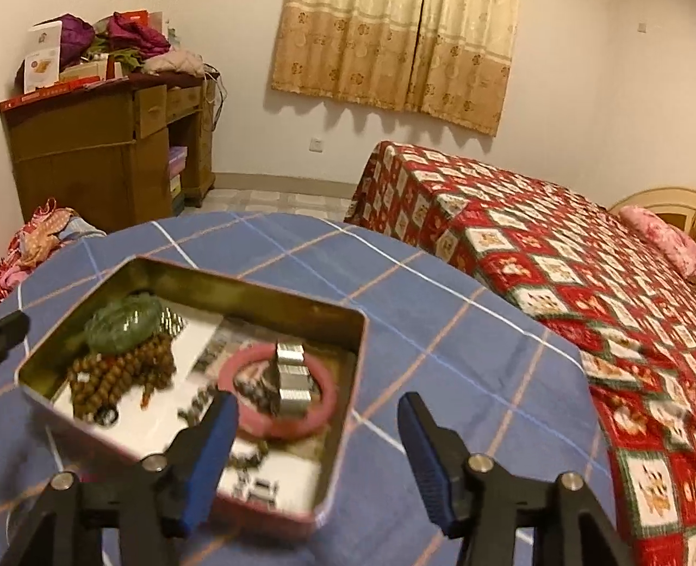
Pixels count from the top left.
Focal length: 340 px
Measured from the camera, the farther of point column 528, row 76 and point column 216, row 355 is point column 528, row 76.
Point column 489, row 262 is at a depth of 50.3 centimeters.
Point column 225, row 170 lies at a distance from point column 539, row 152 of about 230.5 centimeters.
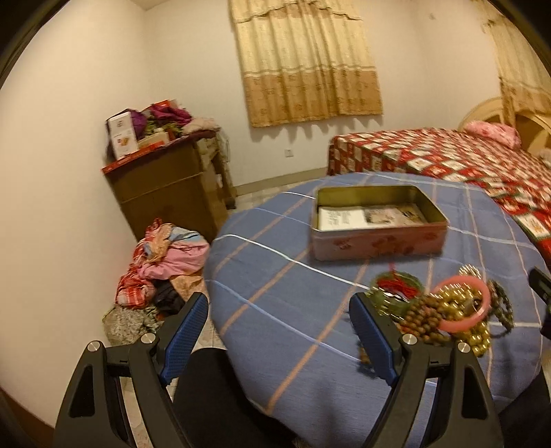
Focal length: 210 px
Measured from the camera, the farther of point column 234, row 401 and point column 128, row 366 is point column 234, row 401.
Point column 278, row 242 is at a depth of 32.8 centimeters.
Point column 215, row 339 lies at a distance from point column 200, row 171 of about 84.5 centimeters.
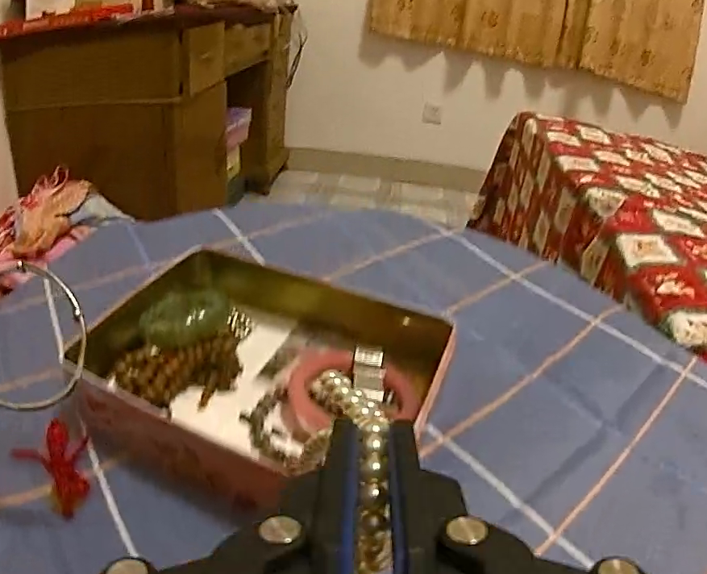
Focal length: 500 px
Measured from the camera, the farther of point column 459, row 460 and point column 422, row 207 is point column 422, row 207.
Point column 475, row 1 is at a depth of 177.5 centimeters.
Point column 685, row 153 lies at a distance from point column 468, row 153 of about 115.0 centimeters.
